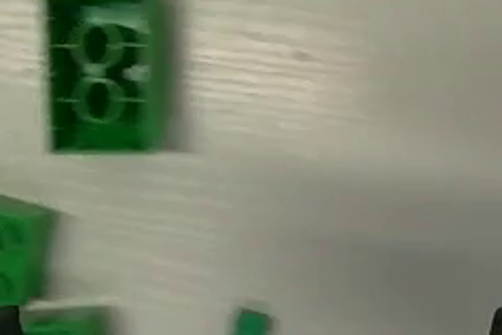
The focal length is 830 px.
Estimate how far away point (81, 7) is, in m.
0.24
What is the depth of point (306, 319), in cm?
26.8
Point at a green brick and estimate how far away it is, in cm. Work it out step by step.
Pixel: (109, 37)
Opposite edges: (48, 73), (172, 68)
Size in pixels = sqrt((172 - 48)^2 + (73 - 68)^2) = 124 px
Real size: about 3.7 cm
Distance from the camera = focal length * real size / size in pixels = 830 * 3.7 / 124 = 24.8 cm
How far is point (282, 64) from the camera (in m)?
0.26
